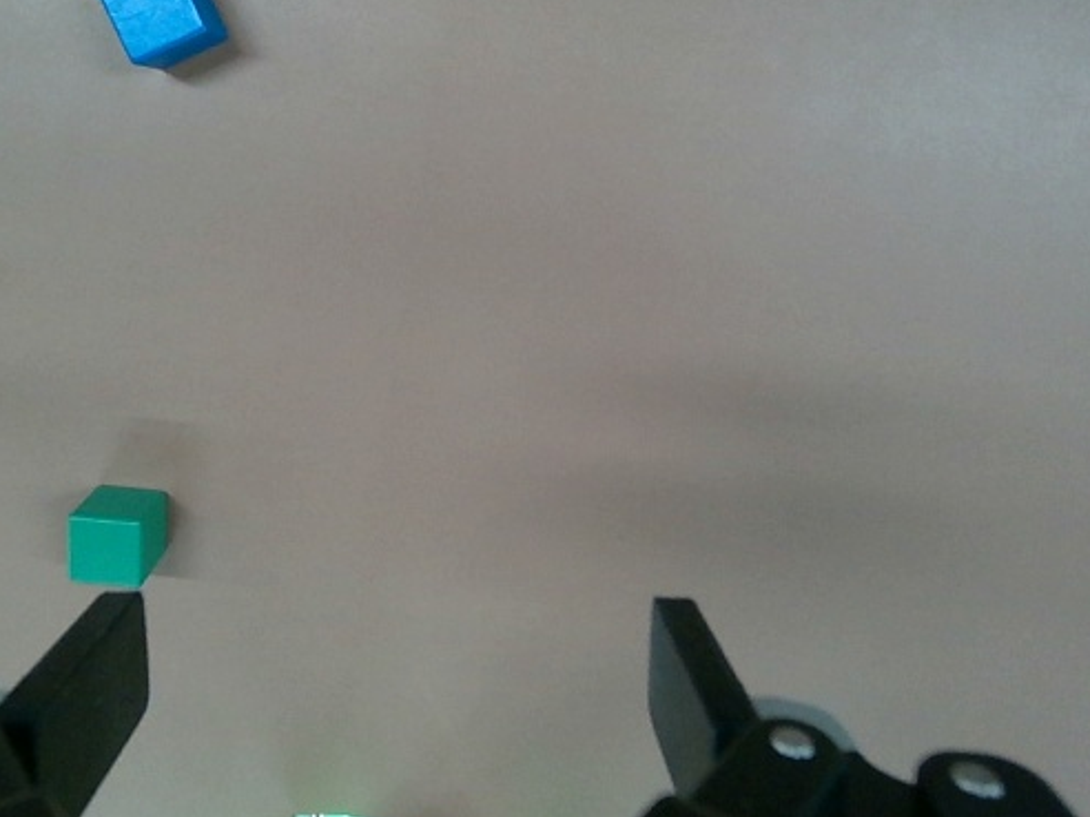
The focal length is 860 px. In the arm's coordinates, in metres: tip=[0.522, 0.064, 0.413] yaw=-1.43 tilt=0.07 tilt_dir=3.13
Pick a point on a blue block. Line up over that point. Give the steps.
Blue block: at (165, 16)
Where the gripper would land: (447, 283)
Gap right in the picture ≈ -0.159 m
Gap up in the picture ≈ 0.166 m
Picture right, in the arm's axes = (cos(yaw), sin(yaw)) = (cos(-1.43), sin(-1.43)) = (0.140, -0.990)
Picture up, in the arm's axes = (-sin(yaw), cos(yaw)) = (0.990, 0.140)
Move = gap right × picture right + gap up × picture up = -0.159 × (0.140, -0.990) + 0.166 × (0.990, 0.140) = (0.142, 0.181) m
New position = tip + move = (0.522, 0.064) + (0.142, 0.181) = (0.664, 0.245) m
Distance to move = √(0.142² + 0.181²) = 0.230 m
Already lined up (within 0.02 m)? 0.230 ≥ 0.02, so no
